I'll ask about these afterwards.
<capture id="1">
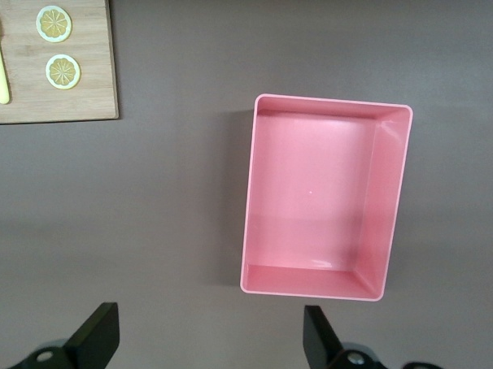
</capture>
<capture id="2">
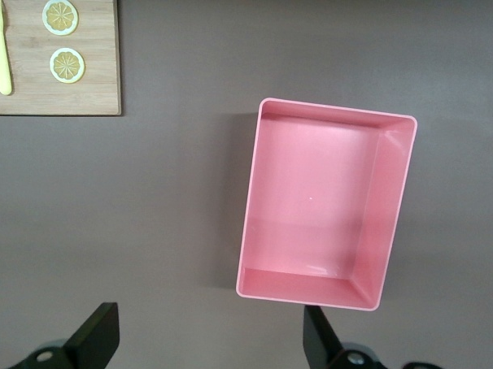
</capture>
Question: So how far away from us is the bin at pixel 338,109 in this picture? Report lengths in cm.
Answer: 47.9

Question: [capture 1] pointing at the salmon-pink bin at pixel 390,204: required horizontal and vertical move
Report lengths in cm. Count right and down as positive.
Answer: (+26.9, -0.6)

